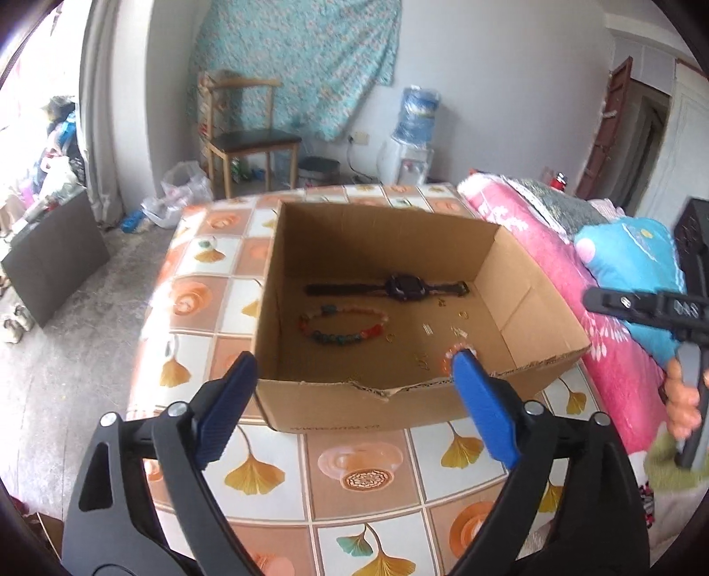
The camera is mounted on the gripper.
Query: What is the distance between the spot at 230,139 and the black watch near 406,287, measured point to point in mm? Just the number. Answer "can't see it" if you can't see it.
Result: 1233
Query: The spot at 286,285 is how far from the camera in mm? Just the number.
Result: 349
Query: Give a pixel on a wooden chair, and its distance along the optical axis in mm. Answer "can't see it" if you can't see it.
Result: 248,138, 1133 millimeters
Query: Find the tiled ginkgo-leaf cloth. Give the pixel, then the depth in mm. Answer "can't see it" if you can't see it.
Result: 355,479, 191 millimeters
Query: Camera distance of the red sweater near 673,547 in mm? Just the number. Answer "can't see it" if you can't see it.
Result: can't see it
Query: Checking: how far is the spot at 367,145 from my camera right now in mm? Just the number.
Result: 1801
